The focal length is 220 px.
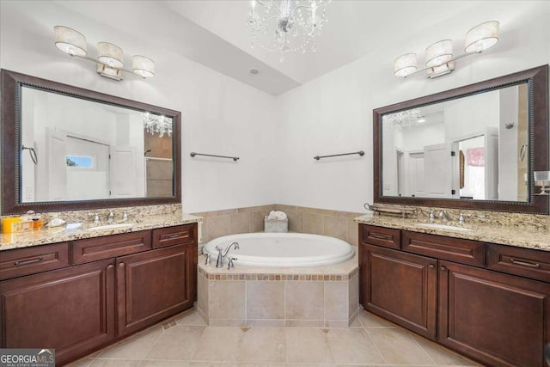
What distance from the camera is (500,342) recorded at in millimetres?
1355

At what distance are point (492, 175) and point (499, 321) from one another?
3.48 ft

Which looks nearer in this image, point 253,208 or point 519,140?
point 519,140

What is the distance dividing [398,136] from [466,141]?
0.55m

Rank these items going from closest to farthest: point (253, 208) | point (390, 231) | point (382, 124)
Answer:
point (390, 231) < point (382, 124) < point (253, 208)

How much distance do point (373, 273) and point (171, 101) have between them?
2668 millimetres

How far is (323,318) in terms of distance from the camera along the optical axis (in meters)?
1.86

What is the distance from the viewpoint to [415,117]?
7.13 ft

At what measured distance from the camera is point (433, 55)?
189cm

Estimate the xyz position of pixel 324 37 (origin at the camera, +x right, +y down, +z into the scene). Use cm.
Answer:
(55, -162, 245)

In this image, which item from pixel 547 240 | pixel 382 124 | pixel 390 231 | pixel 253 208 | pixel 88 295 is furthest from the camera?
pixel 253 208

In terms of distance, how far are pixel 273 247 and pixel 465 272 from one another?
74.1 inches

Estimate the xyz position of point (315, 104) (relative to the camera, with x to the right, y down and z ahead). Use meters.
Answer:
(0.55, -1.06, 2.95)

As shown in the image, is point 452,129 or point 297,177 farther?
point 297,177

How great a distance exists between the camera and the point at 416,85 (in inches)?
84.8

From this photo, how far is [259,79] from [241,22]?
2.68 feet

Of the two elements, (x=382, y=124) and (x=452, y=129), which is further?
(x=382, y=124)

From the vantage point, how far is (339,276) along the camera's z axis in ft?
6.06

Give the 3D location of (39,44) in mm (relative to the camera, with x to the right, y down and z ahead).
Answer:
(-1799, -1066, 1686)

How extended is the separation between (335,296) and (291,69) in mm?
2604

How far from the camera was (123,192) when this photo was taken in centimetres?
209

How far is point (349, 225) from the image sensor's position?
258 centimetres

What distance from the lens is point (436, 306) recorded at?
160 centimetres
